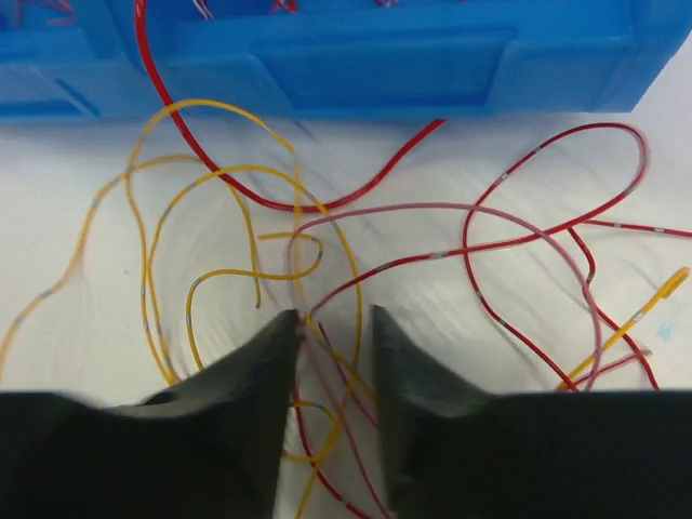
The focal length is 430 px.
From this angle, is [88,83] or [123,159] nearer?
[88,83]

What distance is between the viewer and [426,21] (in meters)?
0.113

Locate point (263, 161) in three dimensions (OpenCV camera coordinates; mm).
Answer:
(-36, -42, 179)

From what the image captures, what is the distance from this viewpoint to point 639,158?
0.481ft

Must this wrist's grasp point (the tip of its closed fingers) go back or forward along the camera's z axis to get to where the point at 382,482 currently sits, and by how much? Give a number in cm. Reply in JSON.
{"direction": "back", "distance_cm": 6.5}

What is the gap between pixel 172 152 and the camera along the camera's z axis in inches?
7.48

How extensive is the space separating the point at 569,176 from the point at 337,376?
10.8cm

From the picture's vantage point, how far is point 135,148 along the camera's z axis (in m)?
0.195

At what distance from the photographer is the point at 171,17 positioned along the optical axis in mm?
126

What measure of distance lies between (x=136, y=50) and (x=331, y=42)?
0.202 ft

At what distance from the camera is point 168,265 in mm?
176

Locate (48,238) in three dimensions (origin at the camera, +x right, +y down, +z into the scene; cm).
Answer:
(-13.7, -1.1, 19.3)

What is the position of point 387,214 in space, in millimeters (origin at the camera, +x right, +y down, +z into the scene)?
(15, -18, 161)

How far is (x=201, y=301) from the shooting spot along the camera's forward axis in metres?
0.169

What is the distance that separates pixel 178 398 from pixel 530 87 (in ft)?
0.387

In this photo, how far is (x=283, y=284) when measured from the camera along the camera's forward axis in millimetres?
163

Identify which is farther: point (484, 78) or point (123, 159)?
point (123, 159)

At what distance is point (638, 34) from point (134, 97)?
0.156 meters

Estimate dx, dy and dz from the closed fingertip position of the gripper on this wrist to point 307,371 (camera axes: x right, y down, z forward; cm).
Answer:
(-0.9, 2.0, 0.4)

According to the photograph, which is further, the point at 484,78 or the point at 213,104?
the point at 213,104

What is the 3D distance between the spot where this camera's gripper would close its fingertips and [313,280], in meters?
0.019

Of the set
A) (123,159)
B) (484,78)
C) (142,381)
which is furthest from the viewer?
(123,159)

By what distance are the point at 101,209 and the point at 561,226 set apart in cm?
19.1

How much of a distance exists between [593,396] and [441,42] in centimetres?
10.4

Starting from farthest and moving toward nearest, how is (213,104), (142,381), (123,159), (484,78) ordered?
(123,159)
(142,381)
(213,104)
(484,78)

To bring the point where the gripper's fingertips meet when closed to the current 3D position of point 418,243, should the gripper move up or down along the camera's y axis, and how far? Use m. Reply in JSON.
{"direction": "up", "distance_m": 0.026}

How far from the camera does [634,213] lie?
0.468ft
